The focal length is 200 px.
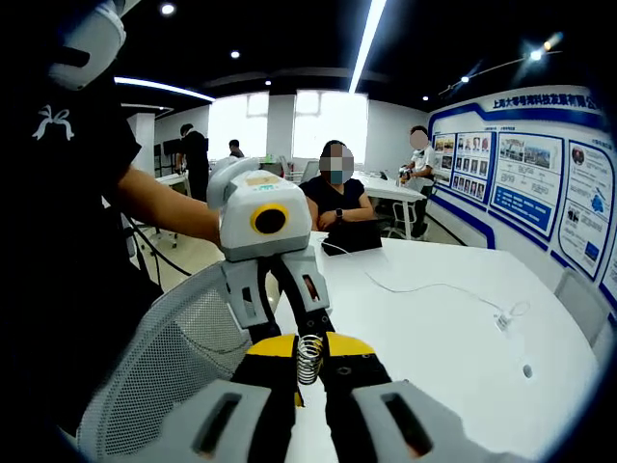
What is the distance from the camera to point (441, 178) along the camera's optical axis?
3.314 metres

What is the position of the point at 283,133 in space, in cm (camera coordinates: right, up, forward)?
(-63.8, 238.6, 416.5)

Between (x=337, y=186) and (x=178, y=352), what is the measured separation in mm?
1129

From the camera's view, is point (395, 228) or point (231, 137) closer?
point (395, 228)

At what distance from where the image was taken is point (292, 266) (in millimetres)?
172

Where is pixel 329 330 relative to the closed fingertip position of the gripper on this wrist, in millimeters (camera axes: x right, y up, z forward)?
(9, -9, 20)

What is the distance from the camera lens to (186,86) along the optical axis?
9.724 feet

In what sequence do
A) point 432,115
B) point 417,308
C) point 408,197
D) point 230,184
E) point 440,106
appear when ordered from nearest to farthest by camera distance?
point 230,184 → point 417,308 → point 408,197 → point 440,106 → point 432,115

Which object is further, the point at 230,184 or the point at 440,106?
the point at 440,106

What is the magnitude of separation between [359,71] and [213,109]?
3.689m

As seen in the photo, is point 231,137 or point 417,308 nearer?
point 417,308

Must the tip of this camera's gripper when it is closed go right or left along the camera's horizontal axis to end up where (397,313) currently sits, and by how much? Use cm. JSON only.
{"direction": "right", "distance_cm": 19.1}

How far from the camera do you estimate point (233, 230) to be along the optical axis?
0.138 m

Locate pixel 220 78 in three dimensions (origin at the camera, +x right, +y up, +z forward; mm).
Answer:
(-1952, 3404, 2991)

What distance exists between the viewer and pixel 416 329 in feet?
1.191

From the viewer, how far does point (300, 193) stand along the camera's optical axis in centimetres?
14.4

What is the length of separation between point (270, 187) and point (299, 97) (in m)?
4.847

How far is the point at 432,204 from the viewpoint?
3728 mm

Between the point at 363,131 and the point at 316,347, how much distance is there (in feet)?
15.379

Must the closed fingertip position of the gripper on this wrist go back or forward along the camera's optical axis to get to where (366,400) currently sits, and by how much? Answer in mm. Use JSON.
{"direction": "back", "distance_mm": 80}

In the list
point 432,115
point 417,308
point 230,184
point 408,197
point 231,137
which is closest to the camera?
point 230,184

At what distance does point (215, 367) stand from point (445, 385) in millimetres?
395

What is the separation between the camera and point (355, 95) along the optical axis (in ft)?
11.998

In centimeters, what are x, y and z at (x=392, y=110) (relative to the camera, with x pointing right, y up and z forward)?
(182.8, 289.1, 366.6)

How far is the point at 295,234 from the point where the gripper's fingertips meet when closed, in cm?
7.7

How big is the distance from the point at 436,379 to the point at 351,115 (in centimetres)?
471.5

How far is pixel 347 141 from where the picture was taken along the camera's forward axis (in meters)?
4.083
